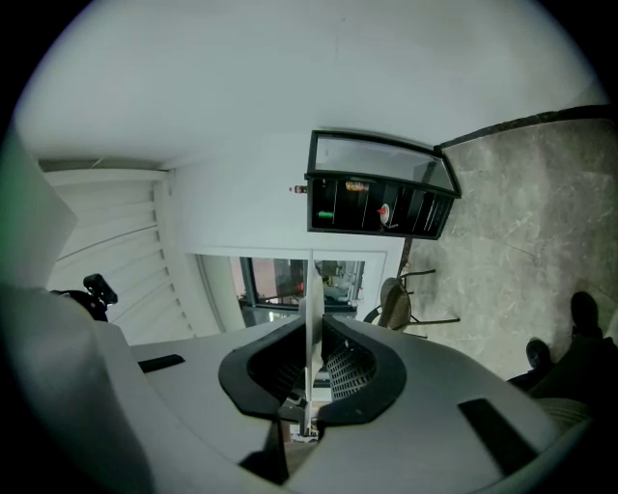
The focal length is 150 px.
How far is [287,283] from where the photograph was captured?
181.2cm

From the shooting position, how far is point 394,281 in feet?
3.20

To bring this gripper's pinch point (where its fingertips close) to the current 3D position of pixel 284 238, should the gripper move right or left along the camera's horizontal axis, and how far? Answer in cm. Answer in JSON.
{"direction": "left", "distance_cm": 27.3}

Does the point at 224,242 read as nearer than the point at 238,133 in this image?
No

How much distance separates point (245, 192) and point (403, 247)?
157.7cm

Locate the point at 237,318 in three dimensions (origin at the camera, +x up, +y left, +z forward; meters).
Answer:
(-1.111, 1.188, 1.952)

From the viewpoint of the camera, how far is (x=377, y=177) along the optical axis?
70.1 cm

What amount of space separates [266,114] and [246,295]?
79.01 inches

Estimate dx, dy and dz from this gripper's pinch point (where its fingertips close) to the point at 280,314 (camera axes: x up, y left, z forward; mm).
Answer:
(-894, 472, 1803)

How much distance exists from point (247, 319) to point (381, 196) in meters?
2.36

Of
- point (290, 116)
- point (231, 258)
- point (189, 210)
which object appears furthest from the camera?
point (231, 258)

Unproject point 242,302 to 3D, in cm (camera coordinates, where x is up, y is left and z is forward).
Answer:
(-81.5, 104.2, 192.1)

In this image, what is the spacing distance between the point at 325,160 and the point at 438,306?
1316 millimetres

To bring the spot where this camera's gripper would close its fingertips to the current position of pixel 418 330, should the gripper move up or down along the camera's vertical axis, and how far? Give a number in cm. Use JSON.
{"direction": "down", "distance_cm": 70.3}

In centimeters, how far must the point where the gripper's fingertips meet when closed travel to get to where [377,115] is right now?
98.4

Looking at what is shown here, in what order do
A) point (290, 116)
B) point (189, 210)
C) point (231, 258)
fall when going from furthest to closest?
1. point (231, 258)
2. point (189, 210)
3. point (290, 116)

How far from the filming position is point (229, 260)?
1.67 meters

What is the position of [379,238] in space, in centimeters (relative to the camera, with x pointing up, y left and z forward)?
(7.0, -59.7, 129.9)

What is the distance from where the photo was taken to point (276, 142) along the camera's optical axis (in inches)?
40.43

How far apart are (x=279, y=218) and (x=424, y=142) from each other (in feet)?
4.25

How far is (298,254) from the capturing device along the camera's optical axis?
1.37 metres

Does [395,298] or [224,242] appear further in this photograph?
[224,242]

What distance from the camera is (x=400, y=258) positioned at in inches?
53.24

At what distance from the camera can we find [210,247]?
1392 millimetres

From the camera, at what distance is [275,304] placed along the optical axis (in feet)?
6.31

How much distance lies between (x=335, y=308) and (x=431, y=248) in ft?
4.54

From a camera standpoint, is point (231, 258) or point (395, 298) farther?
point (231, 258)
